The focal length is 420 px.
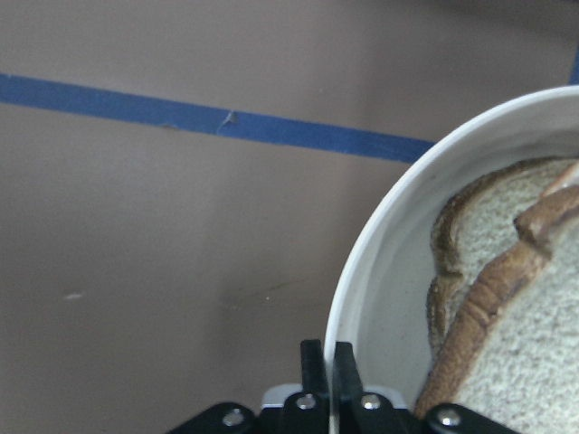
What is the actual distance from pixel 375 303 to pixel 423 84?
86 millimetres

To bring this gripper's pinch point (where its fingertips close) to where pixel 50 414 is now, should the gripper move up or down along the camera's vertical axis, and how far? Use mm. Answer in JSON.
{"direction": "down", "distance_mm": 21}

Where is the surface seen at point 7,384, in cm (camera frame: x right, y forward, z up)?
(-11.1, 16.3, -6.5)

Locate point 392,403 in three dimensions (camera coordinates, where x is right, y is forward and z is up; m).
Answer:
(0.028, 0.116, -0.051)

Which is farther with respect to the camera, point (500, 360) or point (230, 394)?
point (230, 394)

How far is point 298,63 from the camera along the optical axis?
15.4 cm

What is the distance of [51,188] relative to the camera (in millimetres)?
151

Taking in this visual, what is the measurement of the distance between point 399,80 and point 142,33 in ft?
0.310

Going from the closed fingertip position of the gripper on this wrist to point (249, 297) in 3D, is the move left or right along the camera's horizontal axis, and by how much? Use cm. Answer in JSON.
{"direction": "left", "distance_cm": 3.0}

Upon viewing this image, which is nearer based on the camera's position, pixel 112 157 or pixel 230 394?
pixel 112 157

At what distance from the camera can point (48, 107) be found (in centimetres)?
14.6

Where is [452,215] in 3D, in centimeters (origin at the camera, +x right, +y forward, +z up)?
(5.8, 15.1, 0.1)

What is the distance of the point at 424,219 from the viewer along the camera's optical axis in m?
0.156

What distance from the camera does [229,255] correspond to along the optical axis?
0.164 m

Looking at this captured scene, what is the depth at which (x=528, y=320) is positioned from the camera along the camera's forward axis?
0.143 meters

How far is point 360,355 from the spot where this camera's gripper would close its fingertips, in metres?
0.015

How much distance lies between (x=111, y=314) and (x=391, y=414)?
111 millimetres

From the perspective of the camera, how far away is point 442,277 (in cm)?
15.5

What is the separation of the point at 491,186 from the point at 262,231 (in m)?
0.085

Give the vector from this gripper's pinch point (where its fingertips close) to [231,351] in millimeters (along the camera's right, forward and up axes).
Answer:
(-37, 12, 3)

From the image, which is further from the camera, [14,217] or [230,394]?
[230,394]

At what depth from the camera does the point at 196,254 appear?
0.163 m

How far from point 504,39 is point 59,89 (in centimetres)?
16.6

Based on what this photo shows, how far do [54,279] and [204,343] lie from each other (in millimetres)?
61

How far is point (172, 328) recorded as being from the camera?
167mm
